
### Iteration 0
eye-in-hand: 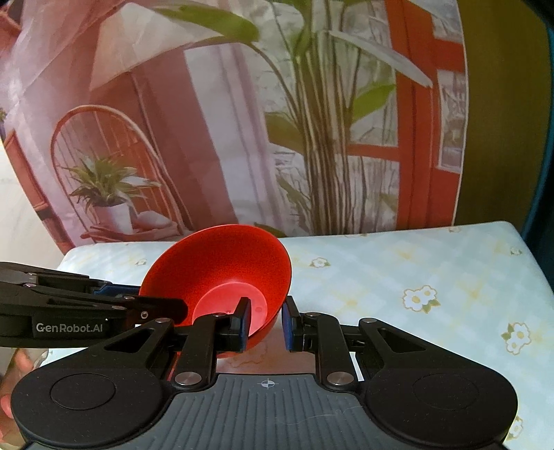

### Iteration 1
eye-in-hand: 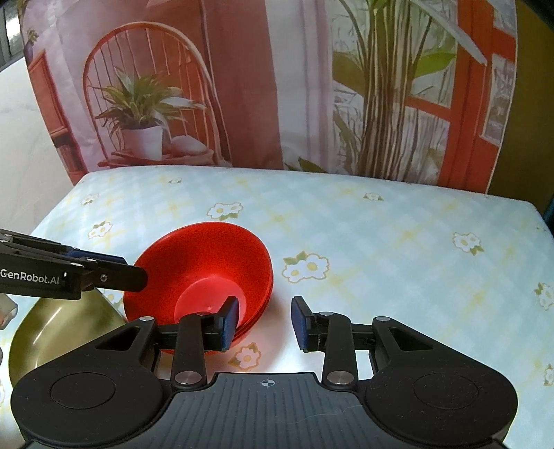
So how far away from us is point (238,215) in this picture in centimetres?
32.9cm
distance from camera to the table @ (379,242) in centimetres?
27.1cm
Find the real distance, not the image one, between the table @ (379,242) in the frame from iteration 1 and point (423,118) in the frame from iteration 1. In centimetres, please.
22.7cm
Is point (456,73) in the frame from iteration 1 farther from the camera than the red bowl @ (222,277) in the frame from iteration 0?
yes
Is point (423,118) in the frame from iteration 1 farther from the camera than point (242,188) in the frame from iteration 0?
no
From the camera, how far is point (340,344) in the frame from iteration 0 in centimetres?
7.2cm
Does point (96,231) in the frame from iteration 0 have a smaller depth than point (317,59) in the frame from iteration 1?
no
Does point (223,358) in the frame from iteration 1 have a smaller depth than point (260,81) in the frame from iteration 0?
yes
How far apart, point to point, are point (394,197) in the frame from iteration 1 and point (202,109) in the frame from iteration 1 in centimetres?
37.8cm
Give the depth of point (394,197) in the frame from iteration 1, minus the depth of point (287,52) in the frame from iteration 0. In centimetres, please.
5.5cm
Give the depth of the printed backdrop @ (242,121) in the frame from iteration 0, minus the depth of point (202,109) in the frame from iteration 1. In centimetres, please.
-8.5cm
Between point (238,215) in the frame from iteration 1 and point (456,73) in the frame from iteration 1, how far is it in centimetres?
39.0cm
